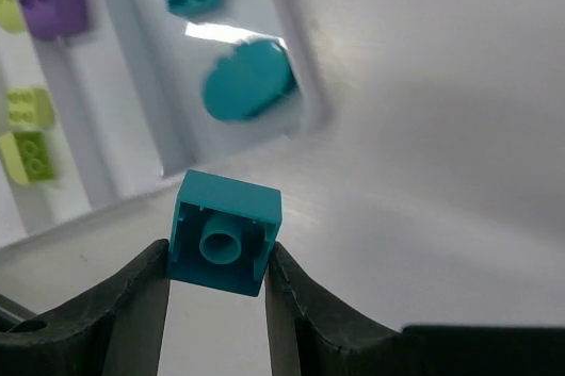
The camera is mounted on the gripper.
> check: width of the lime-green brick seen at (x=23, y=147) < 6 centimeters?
yep
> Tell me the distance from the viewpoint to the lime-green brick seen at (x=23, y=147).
36.2 centimeters
